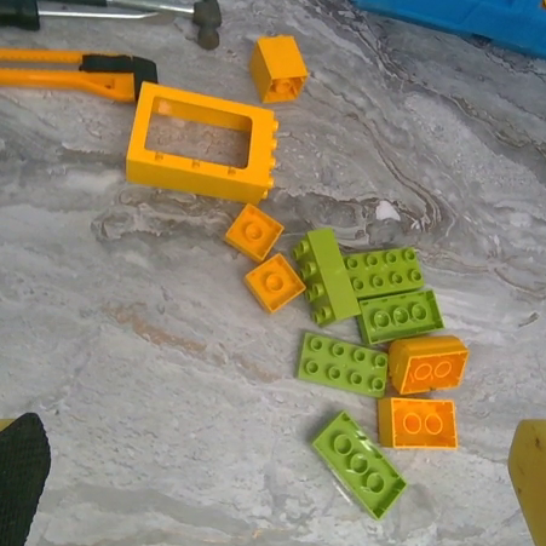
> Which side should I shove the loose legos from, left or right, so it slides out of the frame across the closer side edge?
Left
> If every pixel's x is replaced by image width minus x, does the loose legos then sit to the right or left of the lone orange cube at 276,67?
Left
